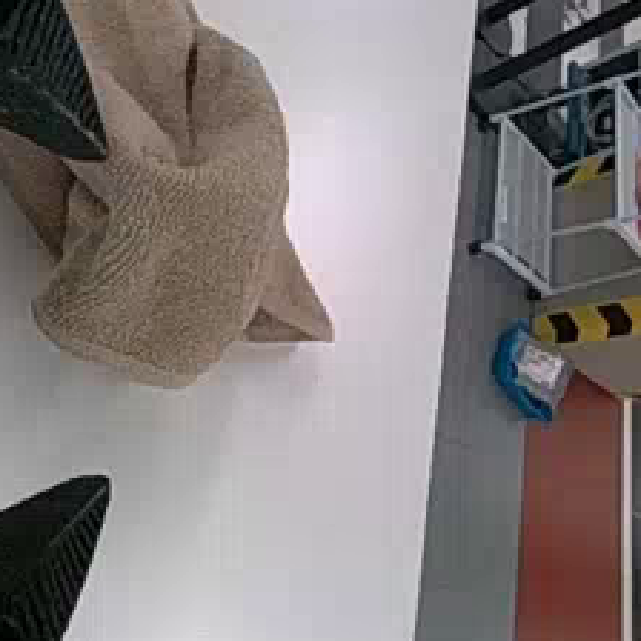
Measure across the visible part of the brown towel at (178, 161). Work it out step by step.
Physical size ~ 12.5 cm
Edge pixels: (24, 210), (283, 129)
Size in the image = sqrt((283 - 24)**2 + (210 - 129)**2) = 271 px
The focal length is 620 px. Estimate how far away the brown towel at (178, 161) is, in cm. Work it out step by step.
Depth = focal length * physical size / size in the image = 620 * 12.5 / 271 = 28.6 cm
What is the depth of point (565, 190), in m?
2.427
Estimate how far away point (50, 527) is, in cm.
15.4
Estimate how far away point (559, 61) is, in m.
2.782
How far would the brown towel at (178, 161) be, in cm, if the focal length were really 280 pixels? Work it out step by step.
Depth = focal length * physical size / size in the image = 280 * 12.5 / 271 = 12.9 cm
